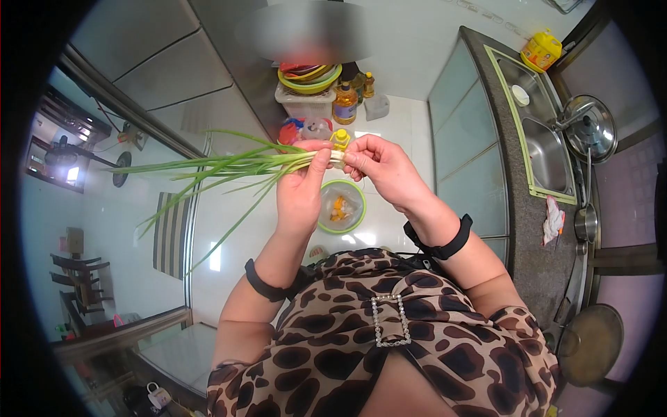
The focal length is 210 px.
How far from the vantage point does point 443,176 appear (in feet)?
3.61

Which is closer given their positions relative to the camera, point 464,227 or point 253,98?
point 464,227

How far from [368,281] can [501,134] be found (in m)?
0.70

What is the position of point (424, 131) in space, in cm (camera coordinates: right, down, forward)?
(53.0, -55.2, 132.9)

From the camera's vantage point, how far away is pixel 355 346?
16.9 centimetres

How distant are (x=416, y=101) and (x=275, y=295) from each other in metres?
1.51

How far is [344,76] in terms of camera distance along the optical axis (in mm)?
1024

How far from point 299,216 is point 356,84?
117.9cm

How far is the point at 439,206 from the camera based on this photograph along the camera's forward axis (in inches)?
9.98

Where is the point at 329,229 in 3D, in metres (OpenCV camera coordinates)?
(-0.085, 0.086, 1.006)

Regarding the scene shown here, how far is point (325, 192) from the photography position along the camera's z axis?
104.9cm

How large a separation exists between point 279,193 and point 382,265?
22.8 centimetres

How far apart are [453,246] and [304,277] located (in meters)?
0.23

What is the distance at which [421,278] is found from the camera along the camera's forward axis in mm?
234

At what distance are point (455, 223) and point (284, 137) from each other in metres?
1.17

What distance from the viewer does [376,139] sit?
26.8 cm

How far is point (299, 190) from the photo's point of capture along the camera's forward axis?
244 mm

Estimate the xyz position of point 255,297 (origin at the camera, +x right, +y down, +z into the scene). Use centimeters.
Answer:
(-13.3, 12.4, 27.1)

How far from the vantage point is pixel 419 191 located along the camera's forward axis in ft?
0.82
